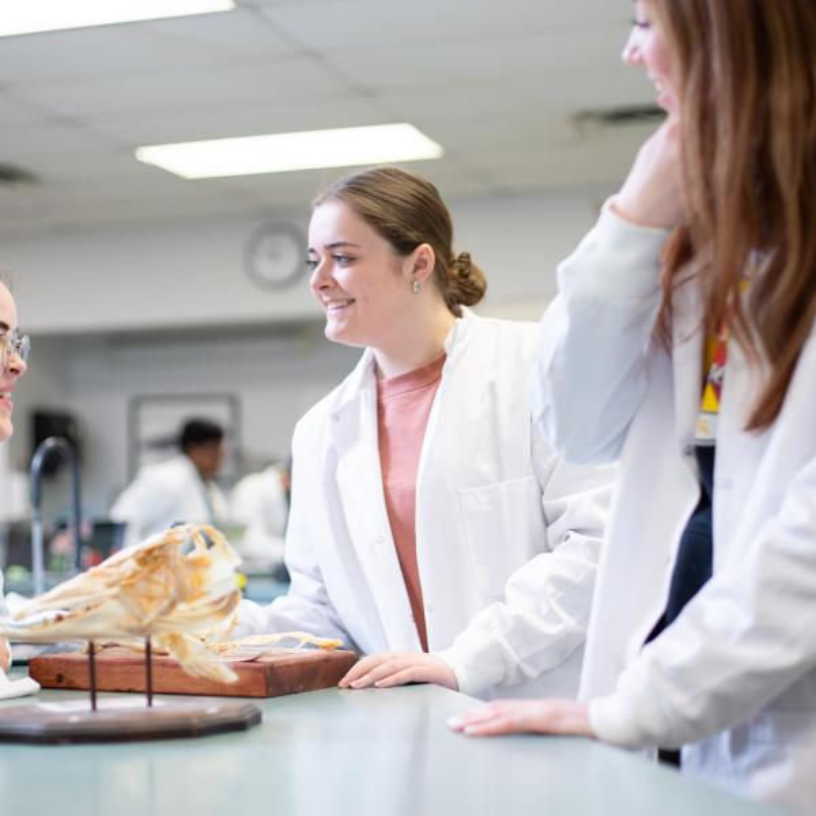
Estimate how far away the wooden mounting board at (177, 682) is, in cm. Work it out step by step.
Endpoints: (28, 671), (344, 675)
True span ≈ 35.9 cm
Span in pixels = √((344 - 28)² + (675 - 671)²) = 316 px
Focal length ≈ 1280 px
Depth = focal length · true span / span in pixels = 1280 · 35.9 / 316 = 145.4 cm
